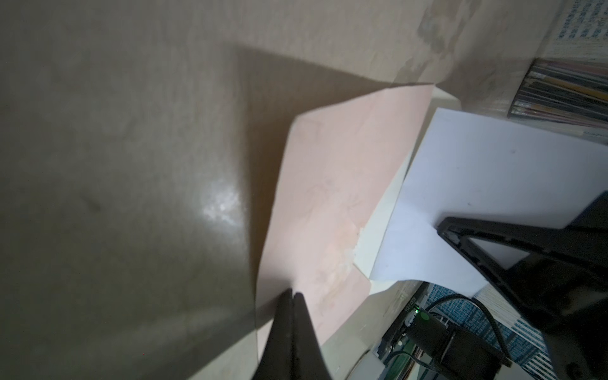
[request] Tell me the distance from the viewpoint to point column 221, row 341. Round it.
[reply] 0.08 m.
[request] Tell me the distance from the viewpoint to point column 384, row 336. Round it.
[reply] 0.39 m.
[request] Tell me the distance from the viewpoint to point column 230, row 258. Round it.
[reply] 0.06 m.
[request] Tell me the distance from the viewpoint to point column 402, row 115. Round it.
[reply] 0.10 m.
[request] Tell me the distance from the viewpoint to point column 503, row 183. Round it.
[reply] 0.12 m.
